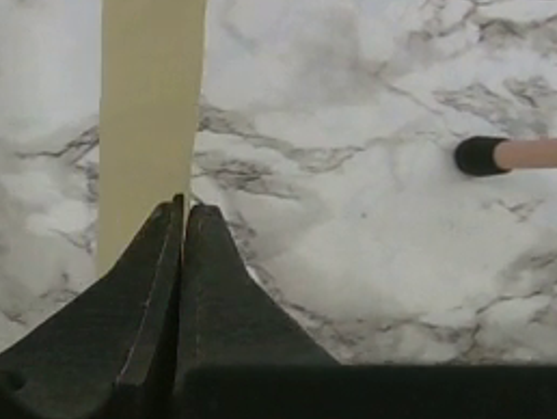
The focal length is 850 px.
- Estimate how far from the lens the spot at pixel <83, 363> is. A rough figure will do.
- approximately 3 inches
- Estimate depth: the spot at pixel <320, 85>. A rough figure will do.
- approximately 16 inches
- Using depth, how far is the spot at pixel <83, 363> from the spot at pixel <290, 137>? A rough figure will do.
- approximately 13 inches
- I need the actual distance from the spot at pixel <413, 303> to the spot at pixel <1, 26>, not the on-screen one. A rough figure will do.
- approximately 9 inches
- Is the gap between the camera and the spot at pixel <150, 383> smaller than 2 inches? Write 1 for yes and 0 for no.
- 0
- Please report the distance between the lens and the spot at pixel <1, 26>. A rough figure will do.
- approximately 15 inches
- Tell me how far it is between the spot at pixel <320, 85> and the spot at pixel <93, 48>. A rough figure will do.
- approximately 4 inches
